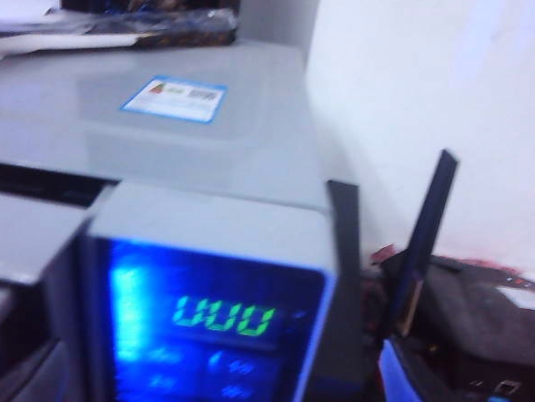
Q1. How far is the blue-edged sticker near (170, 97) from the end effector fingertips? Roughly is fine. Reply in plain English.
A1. Distance from the fingertips to the blue-edged sticker near (170, 97): 178 mm.

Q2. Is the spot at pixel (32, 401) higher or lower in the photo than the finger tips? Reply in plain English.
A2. In the photo, the spot at pixel (32, 401) appears lower than the finger tips.

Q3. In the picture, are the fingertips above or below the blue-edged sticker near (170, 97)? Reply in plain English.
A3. The fingertips appear below the blue-edged sticker near (170, 97) in the picture.

